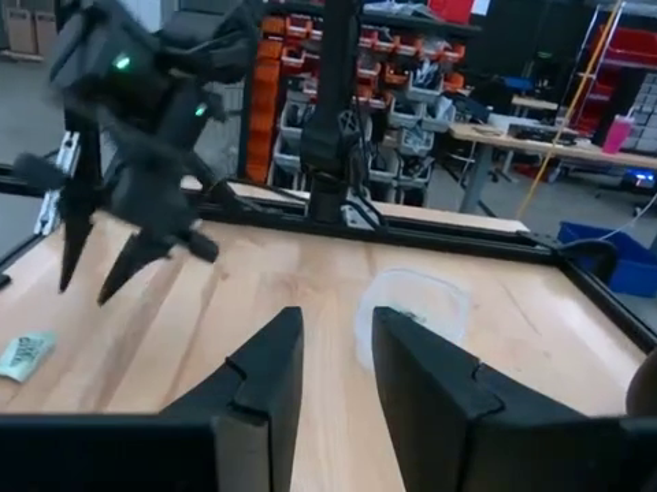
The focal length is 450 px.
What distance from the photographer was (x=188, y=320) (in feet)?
1.42

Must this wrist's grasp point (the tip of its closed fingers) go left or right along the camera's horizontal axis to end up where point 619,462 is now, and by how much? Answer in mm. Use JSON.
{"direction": "right", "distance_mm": 22}

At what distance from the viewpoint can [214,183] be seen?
2.068 ft

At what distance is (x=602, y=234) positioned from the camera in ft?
9.25

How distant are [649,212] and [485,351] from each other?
157.56 inches

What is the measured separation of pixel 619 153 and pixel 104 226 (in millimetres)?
2406

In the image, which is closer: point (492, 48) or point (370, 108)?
point (370, 108)

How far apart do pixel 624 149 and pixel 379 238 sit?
84.37 inches

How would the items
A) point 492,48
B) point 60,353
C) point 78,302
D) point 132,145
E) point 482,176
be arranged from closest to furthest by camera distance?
point 132,145, point 60,353, point 78,302, point 482,176, point 492,48

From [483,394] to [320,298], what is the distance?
17.62 inches

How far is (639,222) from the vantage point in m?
3.48

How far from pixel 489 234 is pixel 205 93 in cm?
52.3

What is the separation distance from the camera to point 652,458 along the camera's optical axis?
0.121ft

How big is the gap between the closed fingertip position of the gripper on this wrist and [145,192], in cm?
25.6

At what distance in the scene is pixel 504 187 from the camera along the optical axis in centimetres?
384.3

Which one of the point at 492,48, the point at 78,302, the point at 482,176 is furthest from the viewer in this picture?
the point at 492,48

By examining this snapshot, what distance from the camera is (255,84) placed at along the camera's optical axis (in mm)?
2417

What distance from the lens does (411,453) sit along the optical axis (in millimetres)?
81

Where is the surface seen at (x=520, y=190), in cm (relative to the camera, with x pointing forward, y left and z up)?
(387.3, -161.5, 46.8)

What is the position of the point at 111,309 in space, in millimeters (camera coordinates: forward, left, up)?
(425, 218, -64)

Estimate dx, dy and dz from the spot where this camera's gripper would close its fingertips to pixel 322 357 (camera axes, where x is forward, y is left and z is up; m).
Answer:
(0.307, 0.008, -0.086)

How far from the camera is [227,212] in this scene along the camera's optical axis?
2.122 ft

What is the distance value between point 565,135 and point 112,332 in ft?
7.91

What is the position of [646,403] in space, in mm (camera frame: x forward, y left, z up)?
(370, -252, -126)

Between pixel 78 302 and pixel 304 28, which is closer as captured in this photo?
pixel 78 302

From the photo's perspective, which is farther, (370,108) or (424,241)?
(370,108)

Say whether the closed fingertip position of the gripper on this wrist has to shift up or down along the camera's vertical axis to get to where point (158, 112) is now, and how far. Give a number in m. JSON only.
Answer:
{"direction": "up", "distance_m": 0.126}
